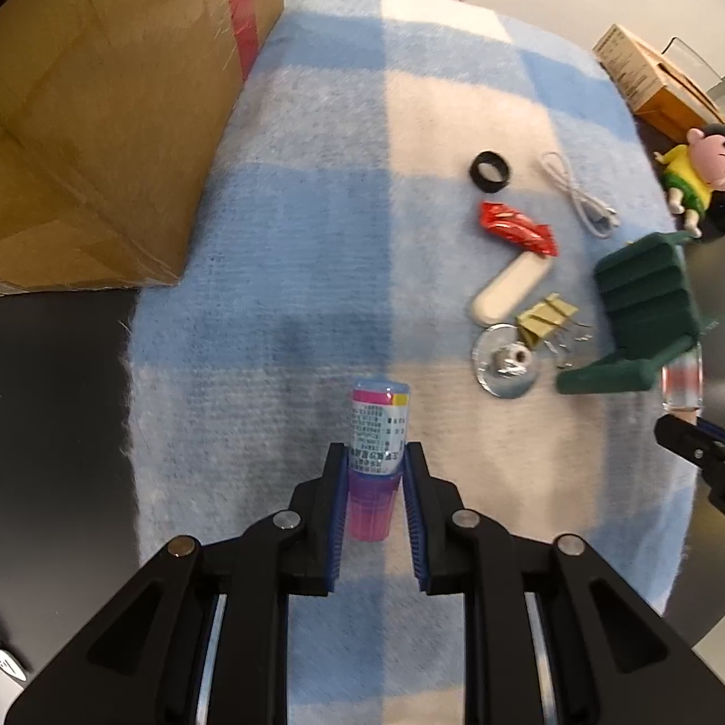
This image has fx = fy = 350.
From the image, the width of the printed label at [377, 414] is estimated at 1.7 centimeters.
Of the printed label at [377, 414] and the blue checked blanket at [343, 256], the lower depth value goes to the printed label.
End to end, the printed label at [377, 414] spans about 2.7 centimeters.
